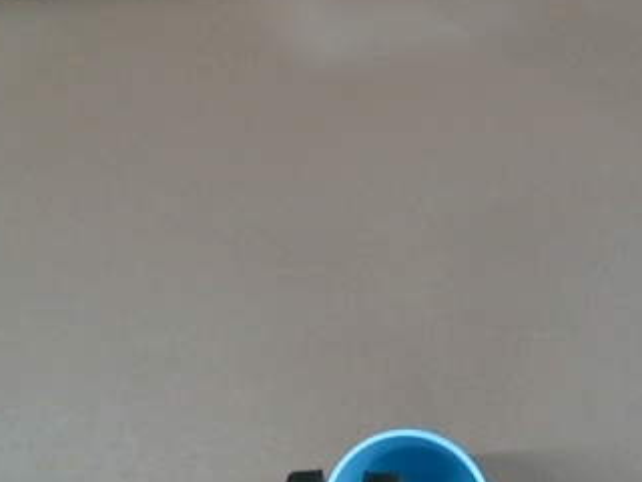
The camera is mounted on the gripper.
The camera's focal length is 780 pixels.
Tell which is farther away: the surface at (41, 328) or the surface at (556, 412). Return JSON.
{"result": "surface at (41, 328)"}

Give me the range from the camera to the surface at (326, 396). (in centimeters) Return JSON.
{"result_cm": 48.0}

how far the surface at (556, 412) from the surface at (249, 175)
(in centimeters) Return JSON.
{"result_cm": 25.4}

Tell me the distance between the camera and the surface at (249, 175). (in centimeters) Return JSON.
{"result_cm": 54.0}

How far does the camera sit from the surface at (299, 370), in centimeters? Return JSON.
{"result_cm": 48.9}

